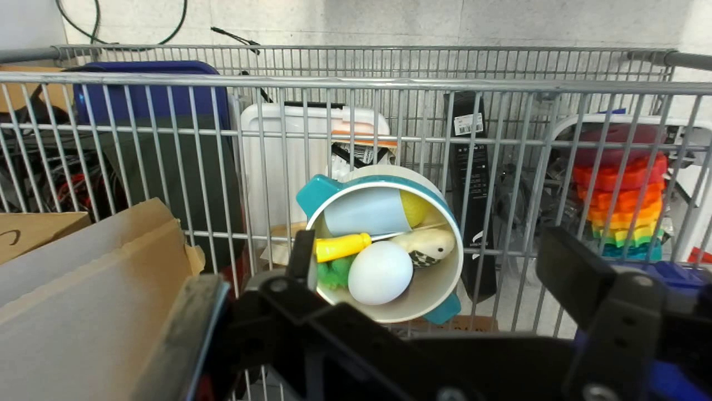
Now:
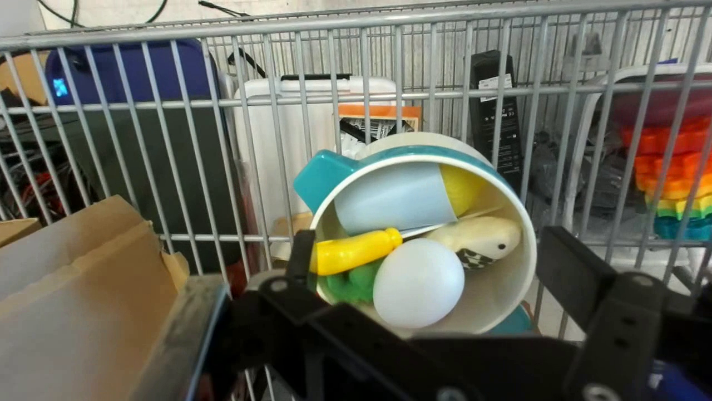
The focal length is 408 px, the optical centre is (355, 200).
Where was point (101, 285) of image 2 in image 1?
[140, 266]
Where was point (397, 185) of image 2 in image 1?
[370, 202]
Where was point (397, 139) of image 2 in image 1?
[373, 169]
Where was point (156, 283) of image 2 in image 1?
[178, 269]
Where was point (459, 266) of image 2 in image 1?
[410, 262]
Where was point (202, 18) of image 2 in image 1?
[214, 43]
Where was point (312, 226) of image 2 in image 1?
[308, 228]
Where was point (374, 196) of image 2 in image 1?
[353, 209]
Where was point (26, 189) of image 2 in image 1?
[61, 187]
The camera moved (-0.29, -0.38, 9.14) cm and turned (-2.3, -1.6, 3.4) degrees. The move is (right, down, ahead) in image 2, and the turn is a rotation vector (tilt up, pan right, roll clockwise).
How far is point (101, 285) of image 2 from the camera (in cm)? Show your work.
Match in image 1: (140, 266)
Lens distortion: small
Corrected for the turn = (140, 266) rotated by (2.3, 1.6, -3.4) degrees = (159, 261)
Shift in x = 159 - 101 = 58 px
Pixels from centre = 159 - 355 = -196 px
Depth = (focal length · move right - pixels from centre · move ahead) / shift = (408 · (-0.29) - (-196) · 9.14) / 58 = (-118.32 - (-1791.44)) / 58 = 1673.12 / 58 = 28.8 cm
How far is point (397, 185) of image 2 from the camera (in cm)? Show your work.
Match in image 1: (370, 202)
Lens distortion: small
Corrected for the turn = (370, 202) rotated by (2.3, 1.6, -3.4) degrees = (381, 184)
Shift in x = 381 - 397 = -16 px
Pixels from centre = 381 - 355 = 26 px
Depth = (focal length · move right - pixels from centre · move ahead) / shift = (408 · (-0.29) - 26 · 9.14) / (-16) = (-118.32 - 237.64) / (-16) = -355.96 / (-16) = 22.2 cm
